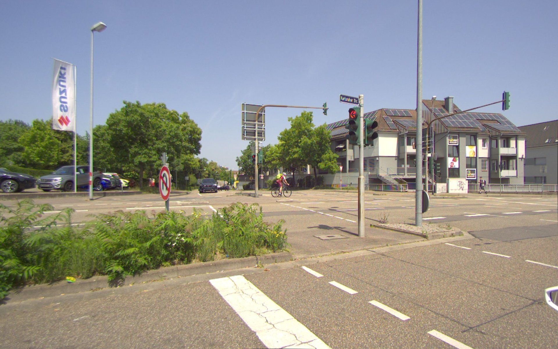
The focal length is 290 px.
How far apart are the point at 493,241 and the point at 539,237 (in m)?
1.75

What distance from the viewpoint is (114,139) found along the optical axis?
23753mm

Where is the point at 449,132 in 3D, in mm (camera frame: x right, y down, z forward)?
(22772, -5683, 38696)

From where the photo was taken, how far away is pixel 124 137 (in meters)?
25.4

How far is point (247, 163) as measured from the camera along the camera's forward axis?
66.1 metres

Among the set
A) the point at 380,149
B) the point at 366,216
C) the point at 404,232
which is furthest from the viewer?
the point at 380,149

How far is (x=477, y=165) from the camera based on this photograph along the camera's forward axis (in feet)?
139

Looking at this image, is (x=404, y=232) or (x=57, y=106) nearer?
(x=404, y=232)

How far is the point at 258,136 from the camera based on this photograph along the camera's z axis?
19.9 meters

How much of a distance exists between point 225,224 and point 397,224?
16.6ft

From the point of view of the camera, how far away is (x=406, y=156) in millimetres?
40076

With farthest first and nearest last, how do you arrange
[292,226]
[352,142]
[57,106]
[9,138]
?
[9,138] > [57,106] > [292,226] > [352,142]

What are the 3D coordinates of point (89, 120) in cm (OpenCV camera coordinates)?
(-1136, -320, 1702)

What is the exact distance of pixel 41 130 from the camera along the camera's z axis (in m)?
34.2

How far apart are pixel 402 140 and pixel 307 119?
48.6 feet

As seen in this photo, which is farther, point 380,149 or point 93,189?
point 380,149

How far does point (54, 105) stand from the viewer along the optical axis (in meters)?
17.4

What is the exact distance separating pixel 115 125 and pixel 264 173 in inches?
2064

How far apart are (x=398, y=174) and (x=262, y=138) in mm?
24781

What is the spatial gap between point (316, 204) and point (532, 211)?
10138 millimetres

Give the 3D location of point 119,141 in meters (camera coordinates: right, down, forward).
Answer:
(-14.10, -2.91, 24.98)

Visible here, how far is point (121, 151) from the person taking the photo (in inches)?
974

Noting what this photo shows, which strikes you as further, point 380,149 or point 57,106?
point 380,149
